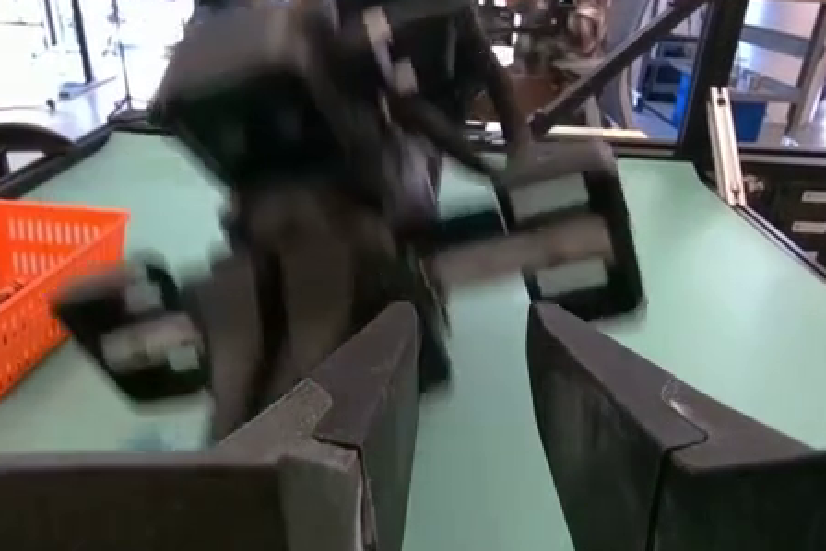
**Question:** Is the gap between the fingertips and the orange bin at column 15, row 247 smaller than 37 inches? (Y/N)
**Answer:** Y

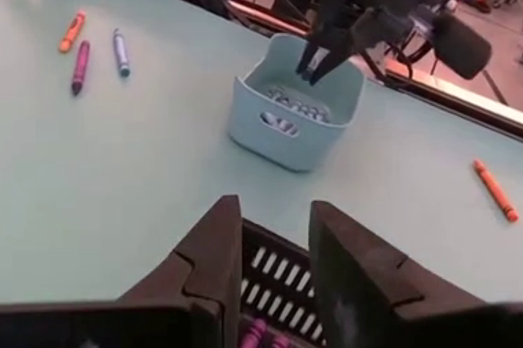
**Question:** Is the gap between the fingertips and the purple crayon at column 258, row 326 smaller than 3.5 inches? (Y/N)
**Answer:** N

